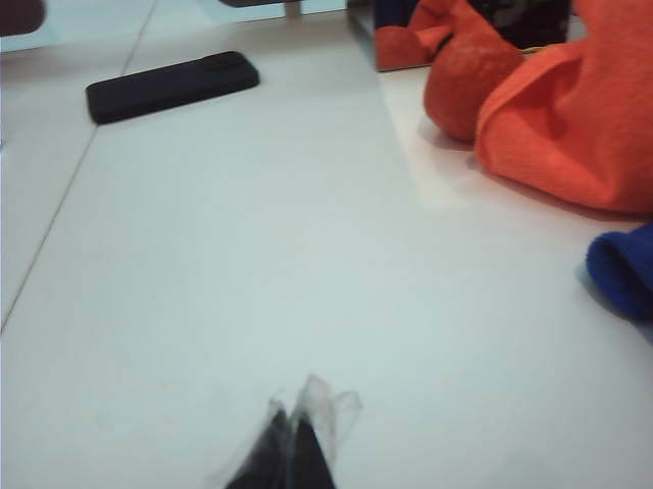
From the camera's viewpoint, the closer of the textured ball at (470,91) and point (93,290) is point (93,290).
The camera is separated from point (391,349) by 22.2 centimetres.
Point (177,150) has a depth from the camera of 38.0 centimetres.
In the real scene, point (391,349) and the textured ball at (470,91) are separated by 19.0 centimetres, point to point.
